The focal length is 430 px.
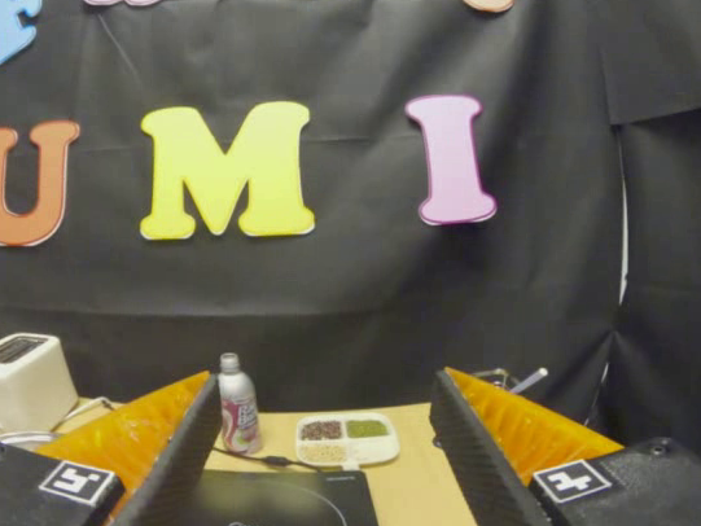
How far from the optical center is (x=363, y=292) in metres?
0.862

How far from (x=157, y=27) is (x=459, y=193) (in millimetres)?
789

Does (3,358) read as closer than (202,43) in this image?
Yes

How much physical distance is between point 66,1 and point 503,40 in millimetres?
1075

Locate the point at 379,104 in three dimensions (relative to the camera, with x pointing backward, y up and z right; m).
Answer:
(-0.818, 0.370, 0.063)

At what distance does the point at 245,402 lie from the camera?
1.960 feet

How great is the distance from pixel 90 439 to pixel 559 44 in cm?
115.1

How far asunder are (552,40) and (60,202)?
124.3cm

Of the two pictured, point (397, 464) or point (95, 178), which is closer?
point (397, 464)

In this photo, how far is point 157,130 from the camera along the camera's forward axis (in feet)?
2.526

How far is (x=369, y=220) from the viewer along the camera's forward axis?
2.776ft

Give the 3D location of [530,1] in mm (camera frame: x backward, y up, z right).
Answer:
(-791, 720, 476)

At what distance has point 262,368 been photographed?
2.851 ft

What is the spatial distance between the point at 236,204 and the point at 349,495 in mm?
639

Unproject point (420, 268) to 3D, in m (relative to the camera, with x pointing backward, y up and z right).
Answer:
(-0.865, -0.016, 0.145)

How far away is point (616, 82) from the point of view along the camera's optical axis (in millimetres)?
776

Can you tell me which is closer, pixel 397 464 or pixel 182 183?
pixel 397 464

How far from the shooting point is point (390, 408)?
0.760 metres

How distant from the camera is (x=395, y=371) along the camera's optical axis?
89.6cm

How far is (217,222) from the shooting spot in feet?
2.686

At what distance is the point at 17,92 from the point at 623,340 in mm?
1606
